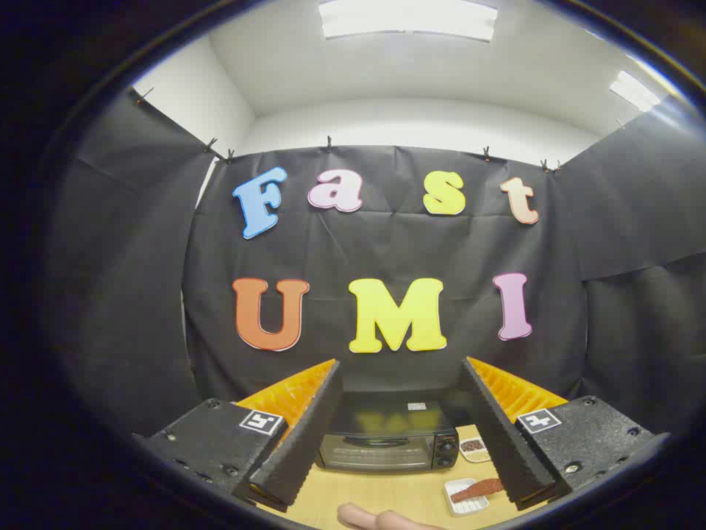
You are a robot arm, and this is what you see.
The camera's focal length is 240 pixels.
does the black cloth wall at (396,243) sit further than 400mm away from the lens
Yes.
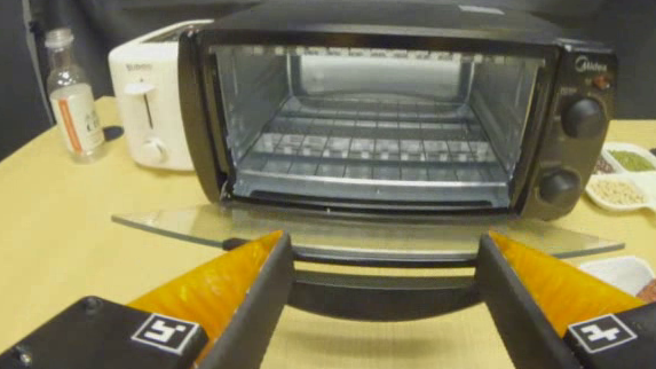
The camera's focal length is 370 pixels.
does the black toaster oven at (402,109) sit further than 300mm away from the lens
Yes.
